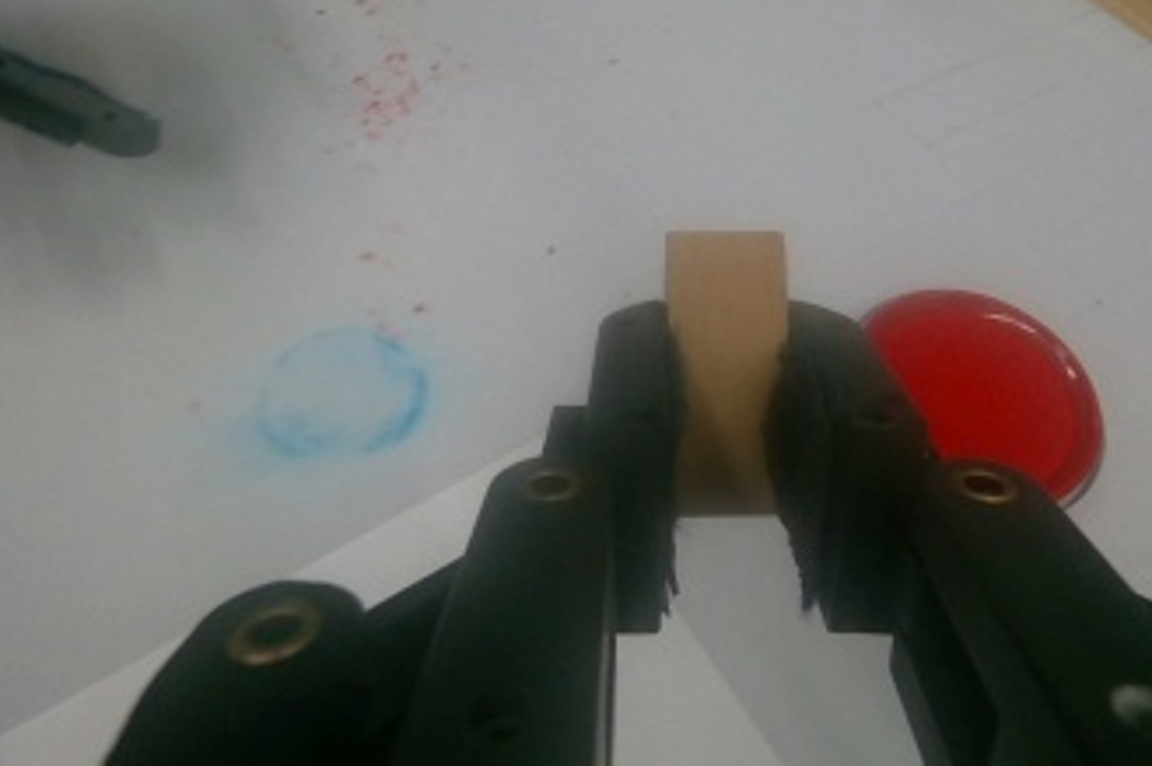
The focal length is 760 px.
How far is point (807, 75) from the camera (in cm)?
32.5
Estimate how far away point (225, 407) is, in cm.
22.2
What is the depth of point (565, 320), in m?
0.247
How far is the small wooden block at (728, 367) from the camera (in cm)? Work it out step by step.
True span ≈ 3.9 cm
Edge pixels: (728, 232), (728, 515)
Span in pixels = 515 - 232 = 283 px
Depth = focal length · true span / span in pixels = 760 · 3.9 / 283 = 10.5 cm
